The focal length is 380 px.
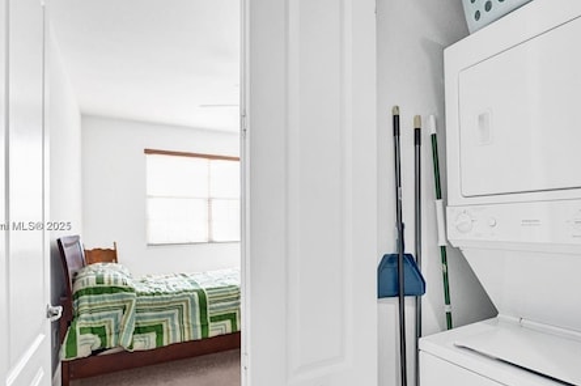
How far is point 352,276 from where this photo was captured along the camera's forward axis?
1215 mm

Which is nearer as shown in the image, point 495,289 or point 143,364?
point 495,289

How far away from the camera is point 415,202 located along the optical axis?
1.44 meters

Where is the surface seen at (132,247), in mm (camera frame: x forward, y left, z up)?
(5316, 2114, -765)

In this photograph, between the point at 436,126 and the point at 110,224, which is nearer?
the point at 436,126

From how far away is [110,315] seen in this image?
117 inches

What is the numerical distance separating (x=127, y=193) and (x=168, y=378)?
2957mm

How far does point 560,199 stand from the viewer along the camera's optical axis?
1.03 metres

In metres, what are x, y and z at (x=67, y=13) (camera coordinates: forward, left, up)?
(2.64, 1.39, 1.11)

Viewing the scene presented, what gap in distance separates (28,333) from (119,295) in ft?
6.27

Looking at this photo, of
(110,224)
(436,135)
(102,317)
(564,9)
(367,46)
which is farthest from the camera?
(110,224)

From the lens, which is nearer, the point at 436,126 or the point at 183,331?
the point at 436,126

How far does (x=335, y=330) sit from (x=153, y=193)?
488 cm

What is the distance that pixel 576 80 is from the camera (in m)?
1.01

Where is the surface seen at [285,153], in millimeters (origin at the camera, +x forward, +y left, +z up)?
(1141, 9, 111)

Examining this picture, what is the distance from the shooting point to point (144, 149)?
5.52 metres

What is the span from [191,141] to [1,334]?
5.08 metres

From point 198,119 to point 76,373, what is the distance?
3360 mm

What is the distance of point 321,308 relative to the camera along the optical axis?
1161 mm

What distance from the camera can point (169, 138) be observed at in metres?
5.70

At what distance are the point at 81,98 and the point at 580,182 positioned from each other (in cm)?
472

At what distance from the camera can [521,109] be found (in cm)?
114

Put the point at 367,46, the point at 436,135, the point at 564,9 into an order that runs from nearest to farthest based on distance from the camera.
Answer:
the point at 564,9, the point at 367,46, the point at 436,135
